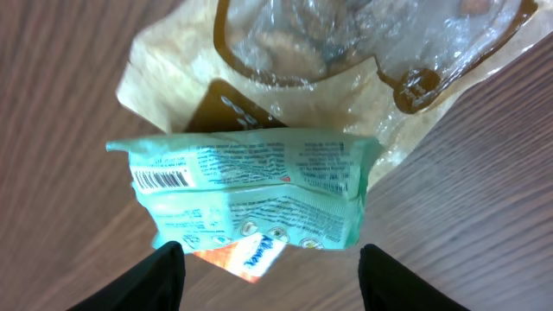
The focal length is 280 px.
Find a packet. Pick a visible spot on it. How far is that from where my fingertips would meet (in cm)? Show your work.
Where the fingertips would meet: at (273, 257), depth ≈ 9.5 cm
Packet: at (231, 185), depth ≈ 12.2 cm
Ahead = object depth − fingertip depth = 12.2 − 9.5 = 2.7 cm
Right of the fingertips ≈ -1.8 cm
Down from the fingertips ≈ -2.1 cm
Straight-line distance = √(ahead² + right² + down²) = √(2.7² + (-1.8)² + (-2.1)²) = 3.9 cm
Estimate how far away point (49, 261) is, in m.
0.256
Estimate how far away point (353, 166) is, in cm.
12.2
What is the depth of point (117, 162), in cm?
19.6
